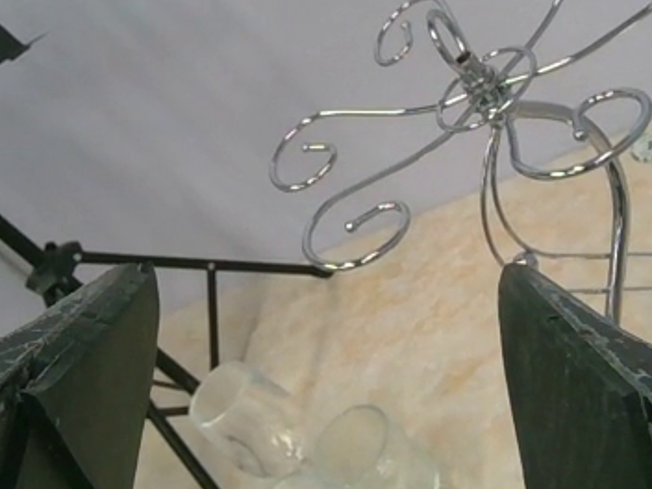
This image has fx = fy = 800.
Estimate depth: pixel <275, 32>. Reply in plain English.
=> The picture puts pixel <275, 32> at a depth of 81.5 cm.
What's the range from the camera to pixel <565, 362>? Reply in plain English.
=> The camera depth at pixel <565, 362> is 10.8 cm.
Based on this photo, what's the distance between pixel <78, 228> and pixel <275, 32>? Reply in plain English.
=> From pixel <78, 228> to pixel <275, 32> it is 43.8 cm.
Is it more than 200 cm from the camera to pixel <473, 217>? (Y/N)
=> N
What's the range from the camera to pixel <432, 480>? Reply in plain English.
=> The range from the camera to pixel <432, 480> is 60.3 cm.
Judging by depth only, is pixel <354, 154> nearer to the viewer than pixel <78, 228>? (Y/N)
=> Y
